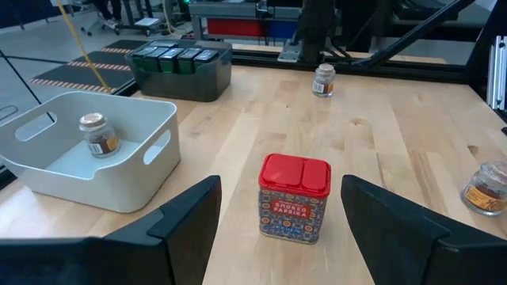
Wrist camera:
If this image were spun half a turn, would the gripper appear right of the jar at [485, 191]? -> Yes.
If this photo were printed and then turned round through a half circle, which side would the jar be on, right or left? -> Left.
